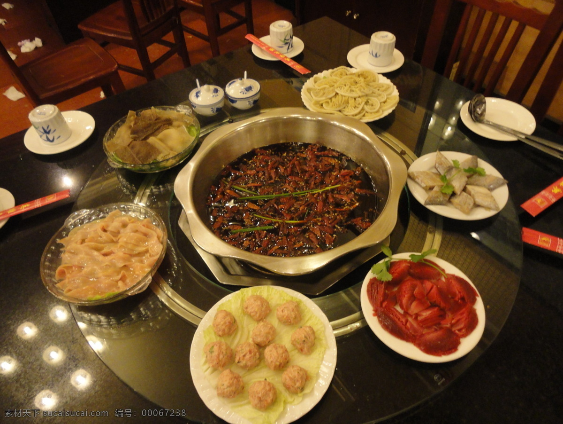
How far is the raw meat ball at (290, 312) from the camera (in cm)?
71.4
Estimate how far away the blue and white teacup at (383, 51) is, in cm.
116.9
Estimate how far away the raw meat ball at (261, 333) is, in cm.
70.6
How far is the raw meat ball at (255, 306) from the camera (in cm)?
72.3
